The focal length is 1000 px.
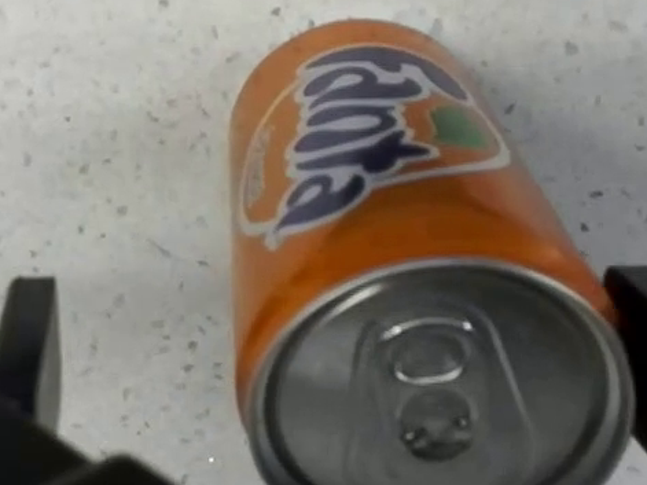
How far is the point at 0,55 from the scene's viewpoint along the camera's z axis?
8.65 inches

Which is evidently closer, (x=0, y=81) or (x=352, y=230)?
(x=352, y=230)

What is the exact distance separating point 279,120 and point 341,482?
6.8 centimetres

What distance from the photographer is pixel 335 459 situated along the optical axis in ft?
0.500

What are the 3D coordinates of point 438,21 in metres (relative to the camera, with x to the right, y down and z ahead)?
(0.025, -0.049, 0.226)

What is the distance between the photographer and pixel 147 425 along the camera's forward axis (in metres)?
0.275

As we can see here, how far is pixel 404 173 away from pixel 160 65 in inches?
3.55

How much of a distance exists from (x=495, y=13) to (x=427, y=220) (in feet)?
0.319

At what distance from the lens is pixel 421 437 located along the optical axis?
15.2cm

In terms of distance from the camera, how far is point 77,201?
240 millimetres

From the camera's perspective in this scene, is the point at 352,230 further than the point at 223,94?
No

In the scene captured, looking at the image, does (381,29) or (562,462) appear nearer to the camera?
(562,462)

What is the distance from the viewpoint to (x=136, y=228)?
9.64 inches

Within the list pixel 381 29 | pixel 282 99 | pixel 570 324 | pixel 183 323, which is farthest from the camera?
pixel 183 323

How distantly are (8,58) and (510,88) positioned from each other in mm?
114

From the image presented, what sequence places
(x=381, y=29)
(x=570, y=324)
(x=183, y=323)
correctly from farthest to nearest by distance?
(x=183, y=323), (x=381, y=29), (x=570, y=324)

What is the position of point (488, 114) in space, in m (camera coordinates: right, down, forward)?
(0.029, -0.024, 0.191)

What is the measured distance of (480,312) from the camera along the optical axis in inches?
5.68

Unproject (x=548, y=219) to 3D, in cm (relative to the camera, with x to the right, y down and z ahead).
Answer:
(3.3, -0.4, 15.8)

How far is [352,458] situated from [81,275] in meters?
0.120

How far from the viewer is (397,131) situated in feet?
0.550

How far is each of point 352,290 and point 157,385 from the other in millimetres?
142

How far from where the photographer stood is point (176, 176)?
239 mm
